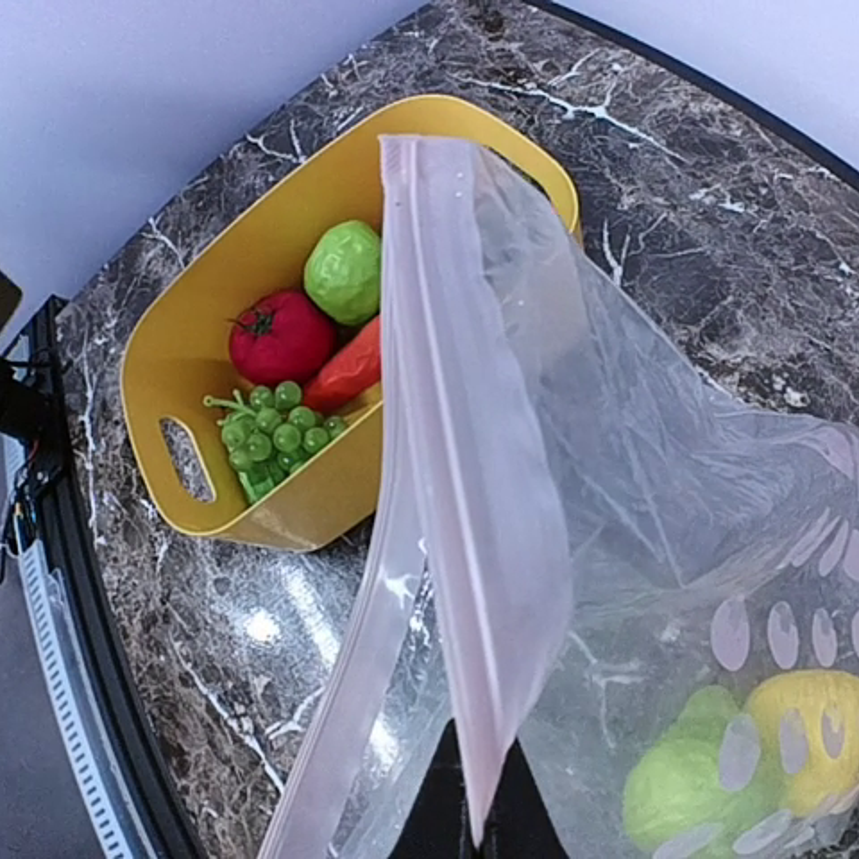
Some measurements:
**Question:** in the frame, does the green fruit at (344, 267) sit left or right of the yellow tub at (178, 362)?
**Answer:** Right.

**Question:** Does the width of the tomato at (281, 340) exceed 4cm?
**Answer:** Yes.

**Question:** Which lateral direction should the tomato at (281, 340) be displaced in so that it is horizontally centred in the frame, the camera remaining stationary?
**Answer:** Right.

